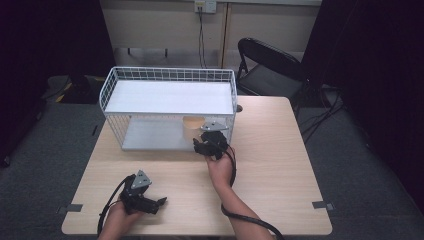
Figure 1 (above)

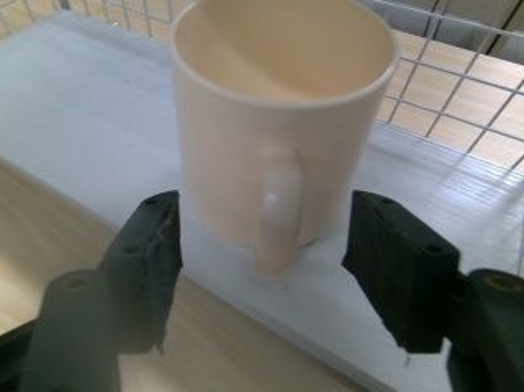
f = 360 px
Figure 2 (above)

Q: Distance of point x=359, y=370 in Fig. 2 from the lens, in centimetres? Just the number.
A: 15.0
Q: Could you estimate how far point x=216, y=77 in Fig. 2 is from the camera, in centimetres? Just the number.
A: 16.6
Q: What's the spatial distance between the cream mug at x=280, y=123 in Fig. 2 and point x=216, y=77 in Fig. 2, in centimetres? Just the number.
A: 6.9
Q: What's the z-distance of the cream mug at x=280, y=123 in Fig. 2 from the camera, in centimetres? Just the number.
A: 11.1
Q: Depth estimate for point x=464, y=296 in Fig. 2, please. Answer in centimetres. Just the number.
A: 7.3
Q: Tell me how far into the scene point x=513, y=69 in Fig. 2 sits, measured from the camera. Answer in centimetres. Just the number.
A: 32.8
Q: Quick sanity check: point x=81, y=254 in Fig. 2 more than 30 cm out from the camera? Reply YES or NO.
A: NO
